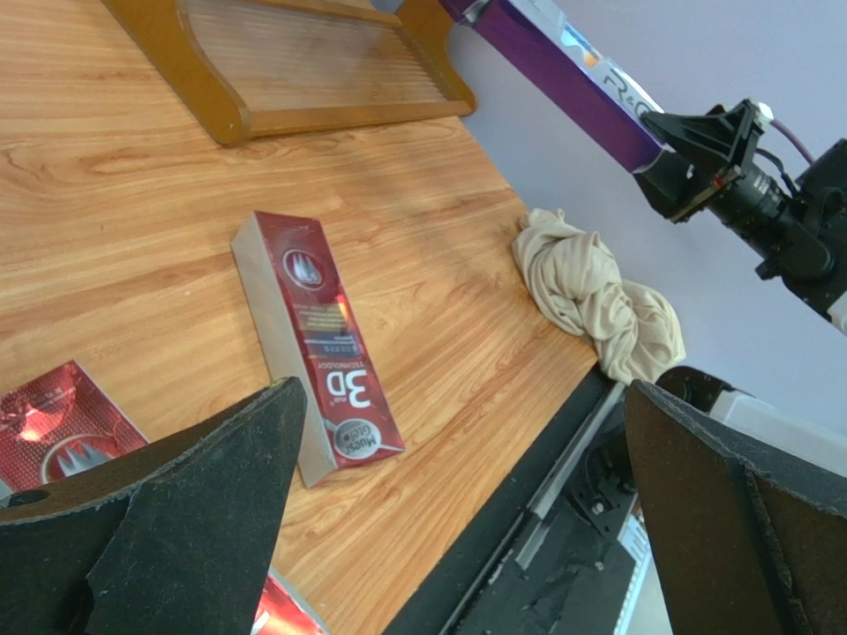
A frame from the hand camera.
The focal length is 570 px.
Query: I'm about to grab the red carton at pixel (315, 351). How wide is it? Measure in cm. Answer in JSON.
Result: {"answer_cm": 6.5}
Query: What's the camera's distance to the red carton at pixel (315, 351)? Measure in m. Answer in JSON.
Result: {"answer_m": 0.377}
